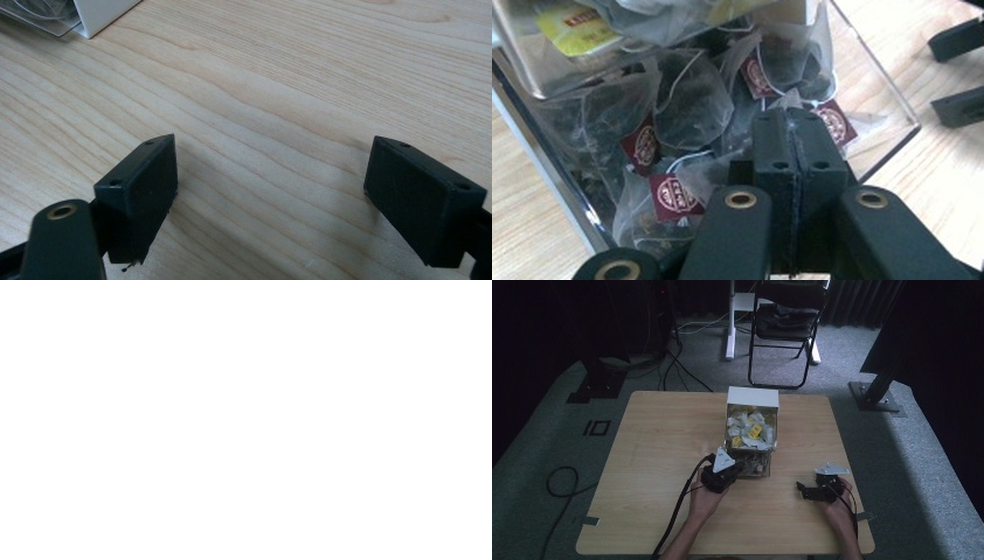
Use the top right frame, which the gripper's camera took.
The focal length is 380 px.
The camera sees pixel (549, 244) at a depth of 0.203 metres.
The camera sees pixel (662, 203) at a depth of 0.135 metres.
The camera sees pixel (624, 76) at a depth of 0.143 metres.
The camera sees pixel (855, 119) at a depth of 0.170 metres.
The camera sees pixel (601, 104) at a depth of 0.140 metres.
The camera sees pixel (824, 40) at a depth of 0.174 metres.
